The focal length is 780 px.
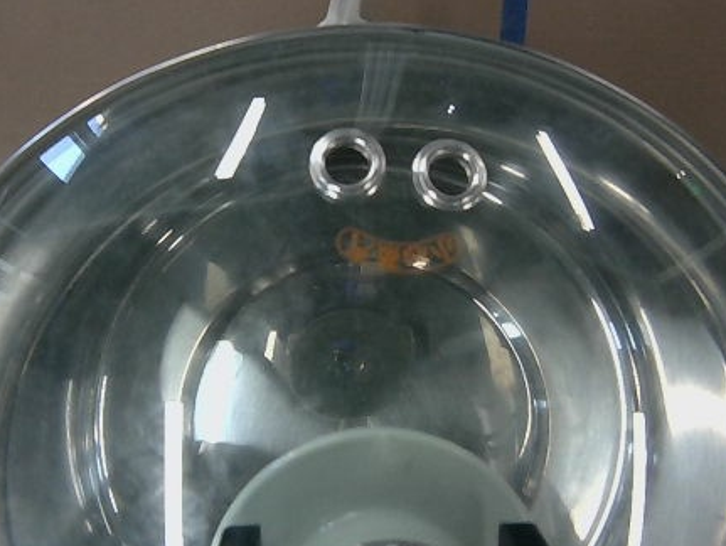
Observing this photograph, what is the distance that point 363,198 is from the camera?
0.774ft

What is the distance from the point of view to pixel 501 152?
8.34 inches

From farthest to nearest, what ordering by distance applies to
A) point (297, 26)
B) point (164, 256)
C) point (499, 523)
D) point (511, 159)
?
1. point (297, 26)
2. point (164, 256)
3. point (511, 159)
4. point (499, 523)

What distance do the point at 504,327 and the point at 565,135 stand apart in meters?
0.095

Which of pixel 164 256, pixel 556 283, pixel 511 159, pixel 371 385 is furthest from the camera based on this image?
pixel 371 385

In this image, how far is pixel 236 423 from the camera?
0.902ft

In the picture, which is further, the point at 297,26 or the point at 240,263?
the point at 297,26

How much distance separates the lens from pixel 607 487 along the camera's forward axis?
269mm

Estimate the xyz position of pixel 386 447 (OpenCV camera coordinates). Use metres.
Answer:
(0.005, 0.037, 0.164)

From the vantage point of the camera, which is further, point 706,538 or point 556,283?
point 556,283

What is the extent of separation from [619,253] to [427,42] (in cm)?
8.6

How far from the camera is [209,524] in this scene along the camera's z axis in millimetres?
270

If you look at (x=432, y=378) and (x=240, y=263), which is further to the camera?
(x=432, y=378)

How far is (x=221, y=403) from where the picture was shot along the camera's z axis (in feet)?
0.893

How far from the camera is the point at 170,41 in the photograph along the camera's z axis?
310 mm

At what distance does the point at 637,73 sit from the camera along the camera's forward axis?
1.038 feet

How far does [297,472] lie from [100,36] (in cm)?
22.2

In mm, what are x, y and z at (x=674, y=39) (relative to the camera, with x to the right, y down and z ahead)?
(124, -93, 315)

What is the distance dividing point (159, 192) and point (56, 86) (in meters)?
0.137

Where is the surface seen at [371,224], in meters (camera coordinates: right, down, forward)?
(0.003, -0.015, 0.251)

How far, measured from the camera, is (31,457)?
0.215 meters

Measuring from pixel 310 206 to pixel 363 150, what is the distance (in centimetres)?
3.4

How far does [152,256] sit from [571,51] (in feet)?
0.618
